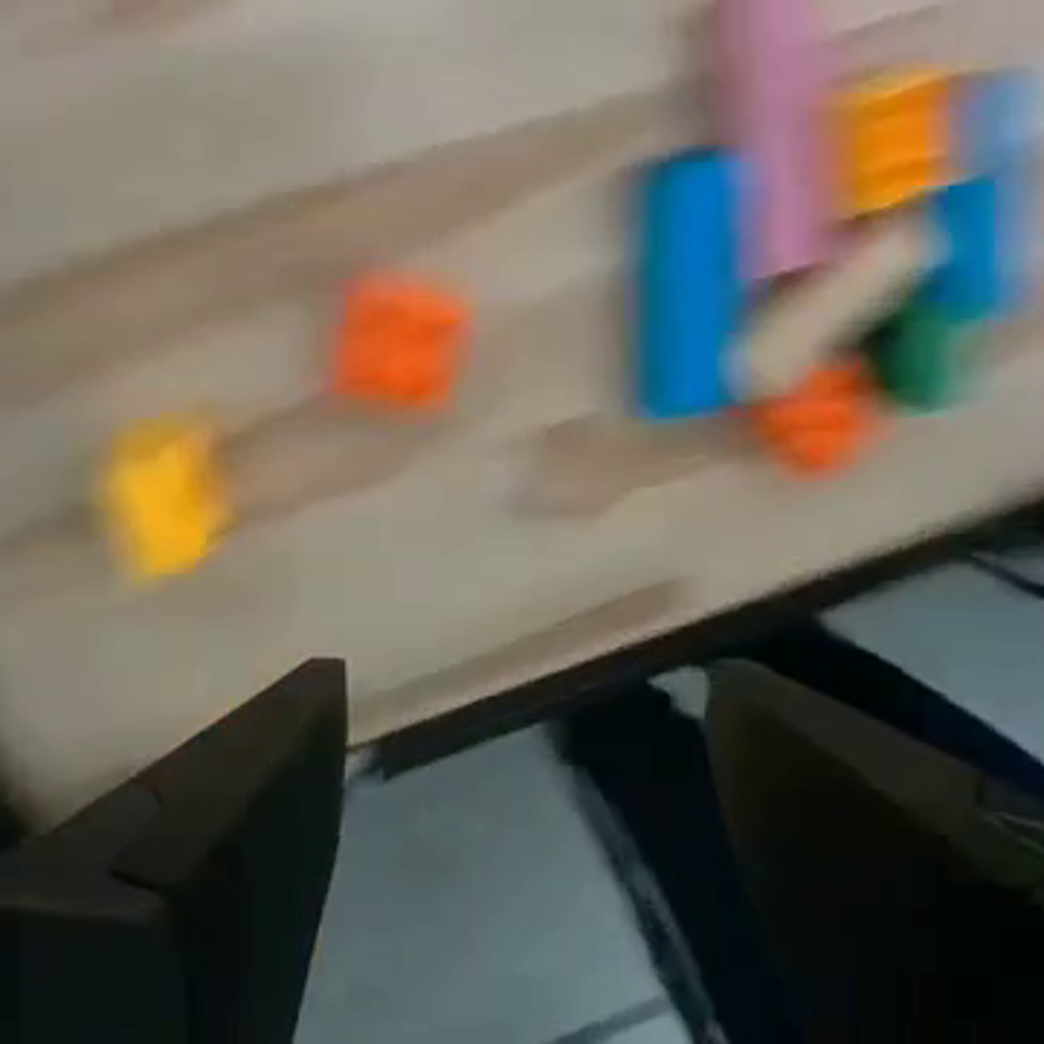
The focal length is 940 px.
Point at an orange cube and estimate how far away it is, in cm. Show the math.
Position in the image: (398, 337)
Endpoints: (384, 405), (417, 275)
Size in the image = √((417 - 384)² + (405 - 275)²) = 134 px
Physical size ≈ 3.7 cm
Distance from the camera = focal length · physical size / size in the image = 940 · 3.7 / 134 = 26.0 cm
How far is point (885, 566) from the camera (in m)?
0.368
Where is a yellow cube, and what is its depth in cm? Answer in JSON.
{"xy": [158, 497], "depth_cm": 24.2}
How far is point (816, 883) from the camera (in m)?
0.081
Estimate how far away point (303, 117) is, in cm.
24.0
